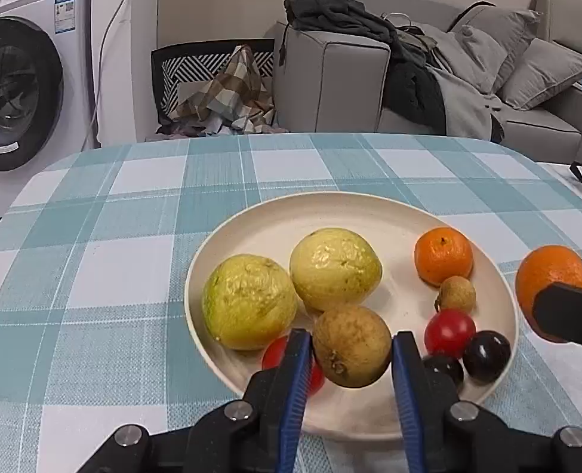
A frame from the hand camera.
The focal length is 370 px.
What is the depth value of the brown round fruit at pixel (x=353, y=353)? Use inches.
4.2 inches.
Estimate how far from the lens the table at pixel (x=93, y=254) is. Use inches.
10.0 inches.
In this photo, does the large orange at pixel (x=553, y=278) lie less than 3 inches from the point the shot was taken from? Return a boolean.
False
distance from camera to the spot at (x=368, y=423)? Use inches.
6.1 inches.
